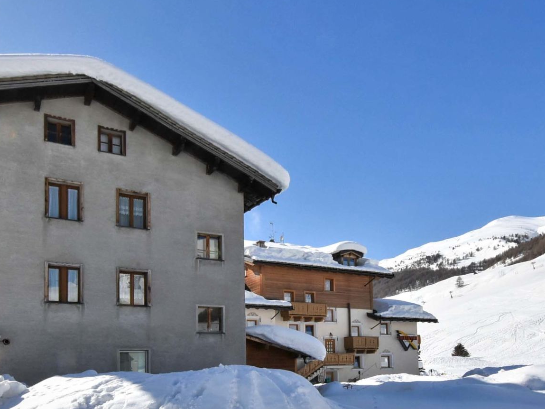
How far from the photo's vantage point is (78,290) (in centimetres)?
1650

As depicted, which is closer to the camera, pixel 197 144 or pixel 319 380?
pixel 197 144

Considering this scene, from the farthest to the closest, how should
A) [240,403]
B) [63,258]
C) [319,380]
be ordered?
[319,380] > [63,258] > [240,403]

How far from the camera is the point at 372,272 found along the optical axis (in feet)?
123

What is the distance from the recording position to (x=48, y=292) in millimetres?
16047

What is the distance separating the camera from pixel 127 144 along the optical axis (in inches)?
726

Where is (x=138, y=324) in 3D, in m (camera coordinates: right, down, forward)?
(-4.11, 3.69, 17.03)

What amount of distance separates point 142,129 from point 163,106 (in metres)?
1.44

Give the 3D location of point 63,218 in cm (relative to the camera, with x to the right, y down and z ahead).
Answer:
(-616, 44, 1677)

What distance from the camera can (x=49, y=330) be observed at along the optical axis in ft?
51.5

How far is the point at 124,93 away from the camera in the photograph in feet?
57.9

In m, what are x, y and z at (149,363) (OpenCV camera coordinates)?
(-3.80, 4.88, 16.99)

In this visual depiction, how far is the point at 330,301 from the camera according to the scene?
35.7 metres

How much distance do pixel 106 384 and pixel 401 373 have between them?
2466 cm

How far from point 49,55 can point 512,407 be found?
15.4m

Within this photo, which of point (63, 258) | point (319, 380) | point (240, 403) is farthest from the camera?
point (319, 380)

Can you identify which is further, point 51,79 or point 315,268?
point 315,268

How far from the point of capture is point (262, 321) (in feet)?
102

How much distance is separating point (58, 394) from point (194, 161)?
1027cm

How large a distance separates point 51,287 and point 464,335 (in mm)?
44901

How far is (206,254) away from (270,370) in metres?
7.91

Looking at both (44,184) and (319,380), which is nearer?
(44,184)

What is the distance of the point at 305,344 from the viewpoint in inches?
939
